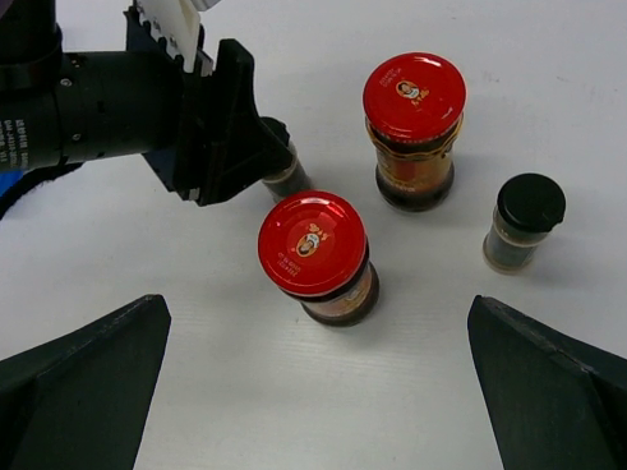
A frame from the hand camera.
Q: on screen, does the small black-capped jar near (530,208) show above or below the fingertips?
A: The small black-capped jar near (530,208) appears above the fingertips in the picture.
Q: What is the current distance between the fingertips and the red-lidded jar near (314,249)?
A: About 5.9 in.
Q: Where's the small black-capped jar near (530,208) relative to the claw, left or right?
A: The small black-capped jar near (530,208)? right.
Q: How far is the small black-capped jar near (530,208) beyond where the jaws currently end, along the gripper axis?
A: Looks like 5.4 in.
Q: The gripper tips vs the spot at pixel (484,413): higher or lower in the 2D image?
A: In the 2D image, the gripper tips appear higher than the spot at pixel (484,413).
